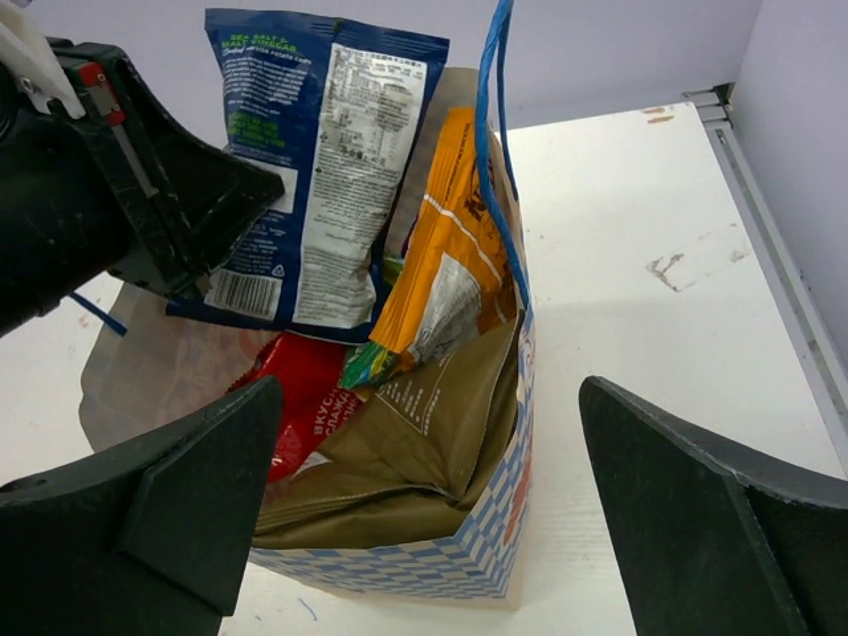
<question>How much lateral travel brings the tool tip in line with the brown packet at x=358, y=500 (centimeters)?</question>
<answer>The lateral shift required before the jaws line up with the brown packet at x=358, y=500 is 3.2 cm to the left.</answer>
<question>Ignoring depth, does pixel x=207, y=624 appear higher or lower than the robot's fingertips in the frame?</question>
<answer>Pixel x=207, y=624 is lower in the frame.</answer>
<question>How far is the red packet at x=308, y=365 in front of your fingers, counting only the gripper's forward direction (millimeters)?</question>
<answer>Along where the gripper points, the separation between its tips and the red packet at x=308, y=365 is 122 mm.</answer>
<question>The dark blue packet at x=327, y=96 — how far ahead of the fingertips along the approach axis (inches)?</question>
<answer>In the gripper's forward direction, the gap from the tips to the dark blue packet at x=327, y=96 measures 7.8 in.</answer>
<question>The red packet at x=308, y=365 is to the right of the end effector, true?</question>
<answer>No.</answer>
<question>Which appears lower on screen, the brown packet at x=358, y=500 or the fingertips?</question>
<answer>The brown packet at x=358, y=500 is lower in the photo.</answer>
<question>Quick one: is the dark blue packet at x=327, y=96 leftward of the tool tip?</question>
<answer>Yes.</answer>
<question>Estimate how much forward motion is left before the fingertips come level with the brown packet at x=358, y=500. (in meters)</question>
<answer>The axial distance from the jaws to the brown packet at x=358, y=500 is 0.005 m.</answer>
